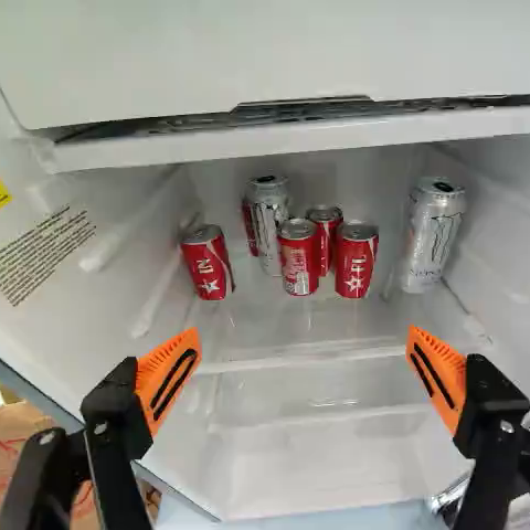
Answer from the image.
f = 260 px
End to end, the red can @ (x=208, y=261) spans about 4.2 inches.
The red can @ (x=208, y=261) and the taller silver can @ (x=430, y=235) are 11.3 inches apart.
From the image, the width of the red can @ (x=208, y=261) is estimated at 2.2 inches.
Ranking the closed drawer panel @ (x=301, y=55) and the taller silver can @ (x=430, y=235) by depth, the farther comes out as the taller silver can.
